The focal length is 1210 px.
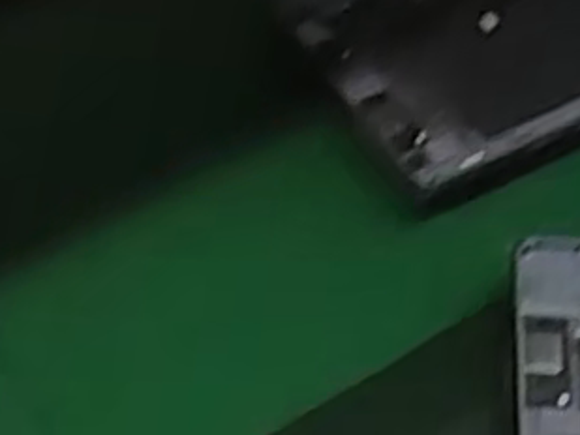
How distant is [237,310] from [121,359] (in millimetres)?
54

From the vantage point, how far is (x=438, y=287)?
0.513 meters

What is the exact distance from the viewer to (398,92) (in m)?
0.569

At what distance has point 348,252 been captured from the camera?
21.08 inches

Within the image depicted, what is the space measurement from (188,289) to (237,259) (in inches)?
1.04

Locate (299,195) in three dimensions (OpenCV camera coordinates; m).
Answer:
(0.004, -0.010, 0.560)

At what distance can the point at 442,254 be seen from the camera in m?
0.524

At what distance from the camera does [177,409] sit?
0.491 m

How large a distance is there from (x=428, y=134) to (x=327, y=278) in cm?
8.3

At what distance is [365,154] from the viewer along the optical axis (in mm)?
553

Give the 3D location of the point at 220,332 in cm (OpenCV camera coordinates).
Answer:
(-3.0, 5.0, 51.8)

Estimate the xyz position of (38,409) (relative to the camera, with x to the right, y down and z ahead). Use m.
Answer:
(-0.104, 0.080, 0.497)

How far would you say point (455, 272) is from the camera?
51.7 centimetres

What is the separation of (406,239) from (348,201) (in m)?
0.035

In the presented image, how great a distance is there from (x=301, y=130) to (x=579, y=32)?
0.479ft

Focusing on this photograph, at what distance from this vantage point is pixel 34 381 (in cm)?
50.7

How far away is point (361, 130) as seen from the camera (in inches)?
21.95

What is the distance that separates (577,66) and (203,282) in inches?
8.10
